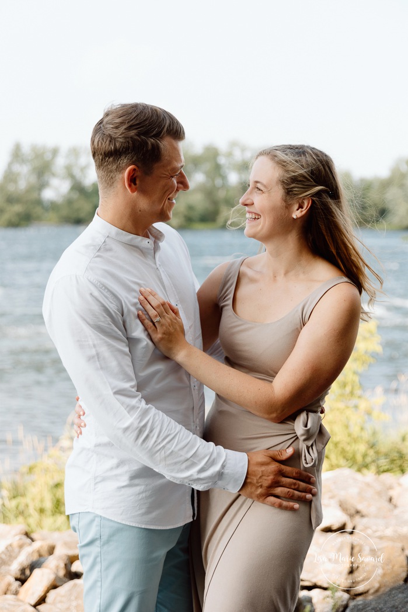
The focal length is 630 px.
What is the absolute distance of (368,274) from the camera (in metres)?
2.11

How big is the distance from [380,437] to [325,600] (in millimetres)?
2297

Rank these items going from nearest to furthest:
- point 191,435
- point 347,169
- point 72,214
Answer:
point 191,435, point 347,169, point 72,214

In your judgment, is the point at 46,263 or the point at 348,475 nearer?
the point at 348,475

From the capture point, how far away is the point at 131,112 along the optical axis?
1725 millimetres

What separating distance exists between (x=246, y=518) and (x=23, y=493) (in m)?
3.10

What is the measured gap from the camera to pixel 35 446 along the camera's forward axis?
5.82 meters

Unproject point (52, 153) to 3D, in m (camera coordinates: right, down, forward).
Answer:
(-9.28, -9.33, 38.56)

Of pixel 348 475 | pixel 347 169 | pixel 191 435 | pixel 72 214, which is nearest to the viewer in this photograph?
pixel 191 435

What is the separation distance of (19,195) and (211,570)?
1410 inches

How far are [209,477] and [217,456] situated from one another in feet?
0.20

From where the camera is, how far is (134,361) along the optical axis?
173 centimetres

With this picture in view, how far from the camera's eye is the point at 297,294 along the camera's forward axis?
1927 mm

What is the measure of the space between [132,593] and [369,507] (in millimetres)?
2221

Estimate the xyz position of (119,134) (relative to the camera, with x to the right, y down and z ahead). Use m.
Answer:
(-0.23, -0.47, 1.71)

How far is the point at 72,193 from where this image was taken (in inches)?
1246

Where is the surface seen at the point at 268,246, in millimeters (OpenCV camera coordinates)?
(206, -192, 2014)

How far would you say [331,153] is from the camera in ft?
7.27

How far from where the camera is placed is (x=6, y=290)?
2569cm

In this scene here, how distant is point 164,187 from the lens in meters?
1.79

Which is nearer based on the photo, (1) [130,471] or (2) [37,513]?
(1) [130,471]

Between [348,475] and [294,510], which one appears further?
[348,475]

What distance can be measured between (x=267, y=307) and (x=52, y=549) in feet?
6.83
